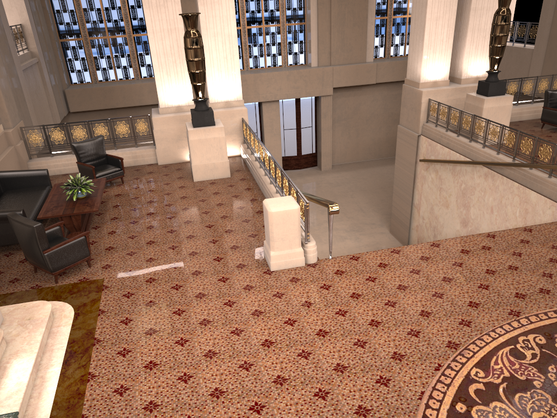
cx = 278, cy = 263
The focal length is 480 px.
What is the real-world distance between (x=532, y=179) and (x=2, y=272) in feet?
26.5

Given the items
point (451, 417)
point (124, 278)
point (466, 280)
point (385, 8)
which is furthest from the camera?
point (385, 8)

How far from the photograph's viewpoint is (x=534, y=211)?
25.7ft

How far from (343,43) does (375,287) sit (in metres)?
13.5

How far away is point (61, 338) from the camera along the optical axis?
5.00 metres

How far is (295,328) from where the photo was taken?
16.2ft

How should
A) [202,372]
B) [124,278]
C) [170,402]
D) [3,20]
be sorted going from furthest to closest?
[3,20] > [124,278] > [202,372] > [170,402]

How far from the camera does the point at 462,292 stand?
5.37 metres

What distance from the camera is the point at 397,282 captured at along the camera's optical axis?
5609 mm

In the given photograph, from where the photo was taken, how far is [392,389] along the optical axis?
413cm

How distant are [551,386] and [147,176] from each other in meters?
7.79

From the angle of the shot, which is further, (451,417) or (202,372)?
(202,372)

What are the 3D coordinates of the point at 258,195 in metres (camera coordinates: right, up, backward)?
(-0.35, 1.19, -8.27)

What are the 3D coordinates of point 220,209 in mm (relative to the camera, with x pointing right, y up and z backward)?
(-952, 891, -7802)

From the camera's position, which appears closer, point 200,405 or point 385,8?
point 200,405

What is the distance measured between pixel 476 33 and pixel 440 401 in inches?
376

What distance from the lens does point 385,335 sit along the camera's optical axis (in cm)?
478

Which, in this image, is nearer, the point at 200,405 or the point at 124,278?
the point at 200,405

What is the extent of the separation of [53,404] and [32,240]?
2.28 m

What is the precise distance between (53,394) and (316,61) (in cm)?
1520

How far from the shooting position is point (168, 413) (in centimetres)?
402

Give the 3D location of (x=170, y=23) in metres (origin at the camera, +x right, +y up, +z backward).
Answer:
(-2.06, 4.58, -9.12)

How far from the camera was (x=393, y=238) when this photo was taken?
13112mm
